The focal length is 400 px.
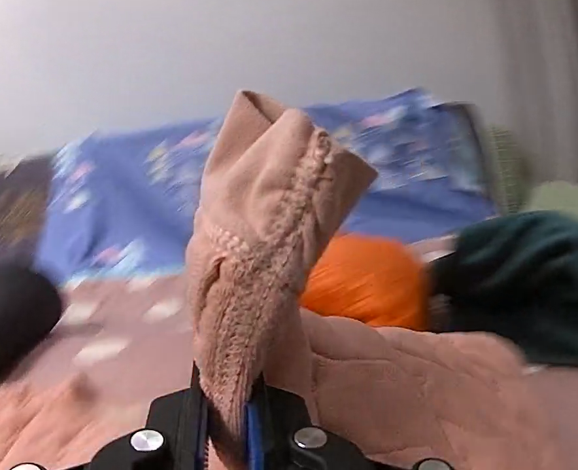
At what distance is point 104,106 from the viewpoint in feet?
4.42

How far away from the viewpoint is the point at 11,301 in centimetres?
46.1

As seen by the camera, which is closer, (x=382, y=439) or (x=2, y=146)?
(x=382, y=439)

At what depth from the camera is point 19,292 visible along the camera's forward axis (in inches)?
19.32

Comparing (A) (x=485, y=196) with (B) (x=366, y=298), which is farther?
(A) (x=485, y=196)

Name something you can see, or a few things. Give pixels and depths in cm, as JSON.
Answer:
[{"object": "dark green cloth", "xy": [543, 285], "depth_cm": 39.4}]

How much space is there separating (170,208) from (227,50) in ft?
2.06

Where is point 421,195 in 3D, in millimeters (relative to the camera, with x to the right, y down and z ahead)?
(417, -126, 1214)

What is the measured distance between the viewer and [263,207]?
0.10 meters

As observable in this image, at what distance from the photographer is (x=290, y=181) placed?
99mm

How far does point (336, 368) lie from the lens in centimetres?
14.9

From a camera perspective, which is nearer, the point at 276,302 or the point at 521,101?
the point at 276,302

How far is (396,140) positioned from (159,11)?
38.90 inches

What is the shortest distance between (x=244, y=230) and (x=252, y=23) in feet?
4.83

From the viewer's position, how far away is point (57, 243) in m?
1.13

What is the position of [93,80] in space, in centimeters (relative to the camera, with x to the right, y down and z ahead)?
(-72.7, -60.7, 133.2)

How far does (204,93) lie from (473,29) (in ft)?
3.74

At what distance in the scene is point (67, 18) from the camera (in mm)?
1283
